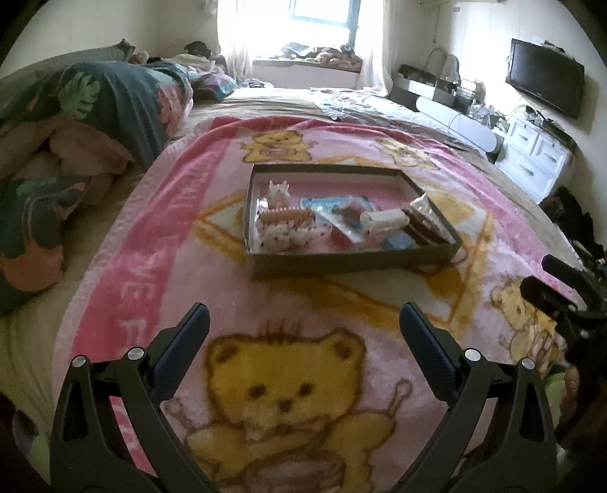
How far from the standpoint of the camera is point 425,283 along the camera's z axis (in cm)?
27.5

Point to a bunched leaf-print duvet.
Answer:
(95, 110)

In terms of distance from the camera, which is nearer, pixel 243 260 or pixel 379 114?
pixel 243 260

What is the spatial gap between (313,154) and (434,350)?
20.37 inches

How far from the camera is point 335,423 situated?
0.151m

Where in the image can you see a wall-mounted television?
[546, 85]

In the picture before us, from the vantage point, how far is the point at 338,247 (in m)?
0.304

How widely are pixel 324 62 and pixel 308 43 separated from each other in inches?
16.10

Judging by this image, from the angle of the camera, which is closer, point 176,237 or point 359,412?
point 359,412

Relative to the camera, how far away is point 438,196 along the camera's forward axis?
457 mm

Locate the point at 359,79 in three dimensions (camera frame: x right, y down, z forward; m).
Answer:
(0.702, -2.026, 2.348)

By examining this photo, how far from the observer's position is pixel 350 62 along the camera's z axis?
218.8cm

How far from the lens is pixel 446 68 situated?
6.536 ft

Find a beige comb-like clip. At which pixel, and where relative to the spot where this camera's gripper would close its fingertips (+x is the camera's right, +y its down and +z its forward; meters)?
(286, 216), offset (-0.021, -0.068, 0.172)

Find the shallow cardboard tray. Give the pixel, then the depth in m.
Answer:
[353, 261], 0.263 m

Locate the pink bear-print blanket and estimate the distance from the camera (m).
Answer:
[159, 235], 0.306 m

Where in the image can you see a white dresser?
(539, 155)

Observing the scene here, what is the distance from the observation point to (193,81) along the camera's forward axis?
3.155ft

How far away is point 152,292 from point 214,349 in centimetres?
11.1

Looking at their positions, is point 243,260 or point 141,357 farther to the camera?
point 243,260

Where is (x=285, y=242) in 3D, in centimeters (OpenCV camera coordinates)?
(-1.9, 0.1, 25.4)

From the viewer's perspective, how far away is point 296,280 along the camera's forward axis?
26.6 centimetres

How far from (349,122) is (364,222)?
0.624 meters
